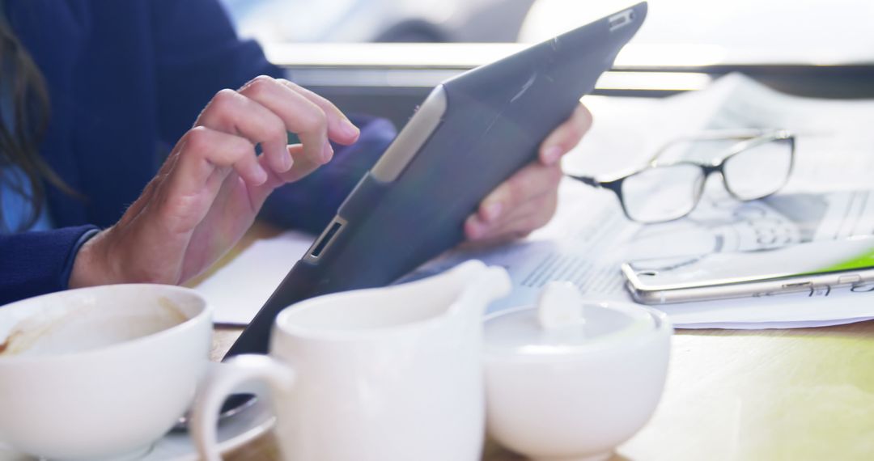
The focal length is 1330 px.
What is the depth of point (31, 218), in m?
0.874
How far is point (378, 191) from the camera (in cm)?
61.6
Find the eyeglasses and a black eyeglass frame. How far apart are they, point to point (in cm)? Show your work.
Eyeglasses: at (696, 164), depth ≈ 83.5 cm
Black eyeglass frame: at (706, 167), depth ≈ 83.8 cm
Difference across the image ≈ 0.7 cm
Depth difference = 83.8 − 83.5 = 0.3 cm
Straight-line distance = √(difference across the image² + depth difference²) = √(0.7² + 0.3²) = 0.8 cm
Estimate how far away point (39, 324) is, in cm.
54.5
